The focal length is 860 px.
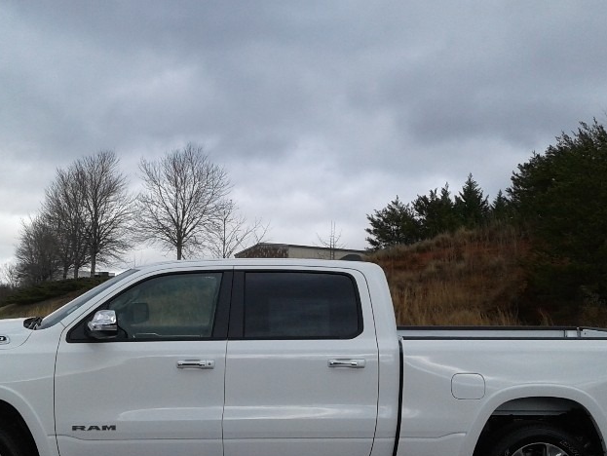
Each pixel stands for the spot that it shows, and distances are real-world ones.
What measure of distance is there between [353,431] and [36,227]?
55346 millimetres

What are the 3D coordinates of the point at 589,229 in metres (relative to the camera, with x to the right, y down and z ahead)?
(7.43, 0.04, 22.61)

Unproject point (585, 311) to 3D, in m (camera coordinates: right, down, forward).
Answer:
(7.41, 2.19, 22.95)

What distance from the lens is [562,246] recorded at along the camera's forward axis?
2319 centimetres

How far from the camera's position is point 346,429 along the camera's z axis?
18.7 ft

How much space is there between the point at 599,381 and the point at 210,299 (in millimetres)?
2725

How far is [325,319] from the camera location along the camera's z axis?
5.98 metres

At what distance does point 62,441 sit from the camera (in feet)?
18.4

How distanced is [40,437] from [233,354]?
1.37 meters

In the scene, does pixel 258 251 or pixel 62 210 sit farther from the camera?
pixel 62 210

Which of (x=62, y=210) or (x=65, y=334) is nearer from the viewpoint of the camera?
(x=65, y=334)

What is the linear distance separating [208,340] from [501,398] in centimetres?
202

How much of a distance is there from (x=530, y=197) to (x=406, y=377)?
92.4ft

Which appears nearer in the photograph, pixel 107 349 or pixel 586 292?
pixel 107 349

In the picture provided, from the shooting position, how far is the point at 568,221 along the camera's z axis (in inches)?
910

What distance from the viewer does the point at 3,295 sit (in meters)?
65.2

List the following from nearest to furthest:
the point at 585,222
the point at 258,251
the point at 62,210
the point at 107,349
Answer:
1. the point at 107,349
2. the point at 585,222
3. the point at 258,251
4. the point at 62,210

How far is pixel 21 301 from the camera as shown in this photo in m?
40.1

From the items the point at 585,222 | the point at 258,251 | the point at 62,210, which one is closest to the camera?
the point at 585,222

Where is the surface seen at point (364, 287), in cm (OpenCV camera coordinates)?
(43, 42, 610)

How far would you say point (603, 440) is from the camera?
19.6ft

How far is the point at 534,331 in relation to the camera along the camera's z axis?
23.5ft

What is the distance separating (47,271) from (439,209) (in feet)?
87.3
